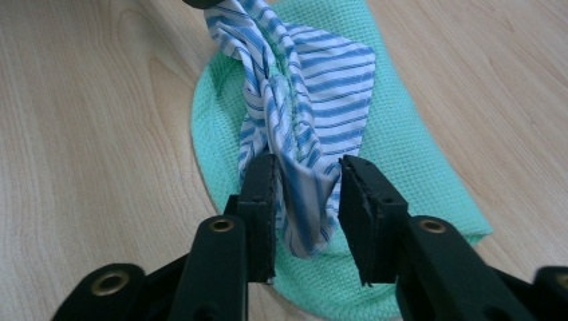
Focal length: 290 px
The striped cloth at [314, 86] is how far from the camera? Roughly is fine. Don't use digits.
Sixteen centimetres.
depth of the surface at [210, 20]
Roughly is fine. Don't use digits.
Fifteen centimetres.
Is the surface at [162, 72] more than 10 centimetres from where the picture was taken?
Yep.
